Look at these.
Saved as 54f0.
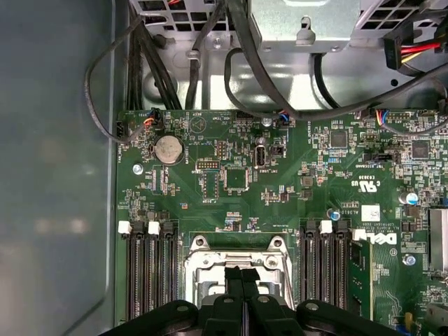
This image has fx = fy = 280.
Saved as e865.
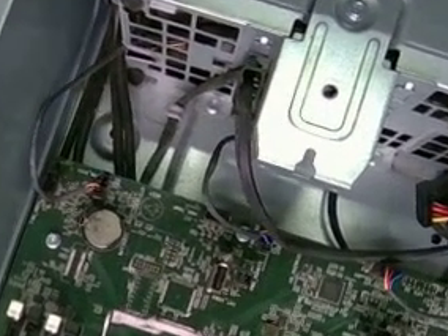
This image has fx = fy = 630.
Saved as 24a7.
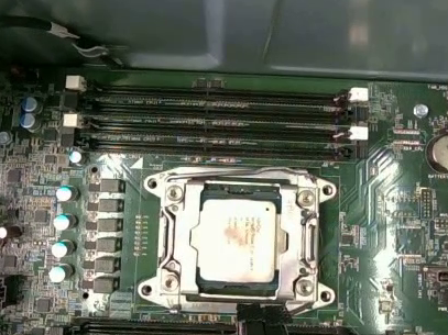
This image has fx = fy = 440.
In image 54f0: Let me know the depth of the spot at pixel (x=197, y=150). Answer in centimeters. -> It's 20.3 cm away.
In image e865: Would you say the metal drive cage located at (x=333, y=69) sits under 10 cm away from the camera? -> Nope.
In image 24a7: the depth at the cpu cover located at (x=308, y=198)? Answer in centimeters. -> Roughly 22.9 cm.
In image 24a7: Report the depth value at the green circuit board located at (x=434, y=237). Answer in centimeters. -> Roughly 23.3 cm from the viewpoint.
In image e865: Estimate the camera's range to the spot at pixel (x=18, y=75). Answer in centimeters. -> Roughly 23.9 cm from the viewpoint.
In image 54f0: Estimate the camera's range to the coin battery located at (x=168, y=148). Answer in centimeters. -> Roughly 19.8 cm from the viewpoint.
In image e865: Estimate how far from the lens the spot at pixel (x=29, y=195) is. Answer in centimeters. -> Its depth is about 31.6 cm.
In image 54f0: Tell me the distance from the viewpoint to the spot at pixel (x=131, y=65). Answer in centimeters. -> I'd say 22.1 cm.
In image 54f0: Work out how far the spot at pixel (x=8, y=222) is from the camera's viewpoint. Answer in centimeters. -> Its depth is about 11.0 cm.
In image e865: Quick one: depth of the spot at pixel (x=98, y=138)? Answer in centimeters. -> I'd estimate 35.2 cm.
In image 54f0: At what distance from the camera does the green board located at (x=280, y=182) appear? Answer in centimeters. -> Around 20.0 cm.
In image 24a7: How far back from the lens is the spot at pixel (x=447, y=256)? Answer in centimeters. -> 23.2 cm or so.
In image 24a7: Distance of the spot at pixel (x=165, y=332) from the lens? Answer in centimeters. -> Somewhere near 22.7 cm.
